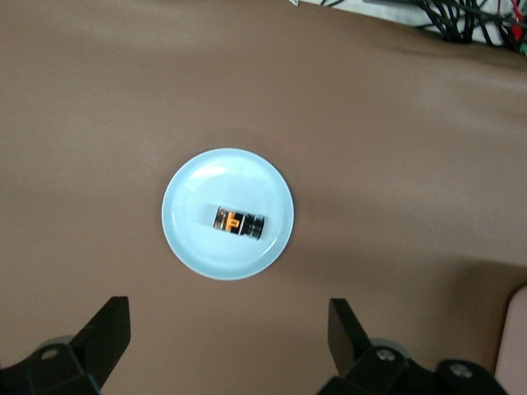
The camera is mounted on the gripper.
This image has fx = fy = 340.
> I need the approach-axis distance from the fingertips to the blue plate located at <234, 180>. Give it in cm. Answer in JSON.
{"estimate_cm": 33}
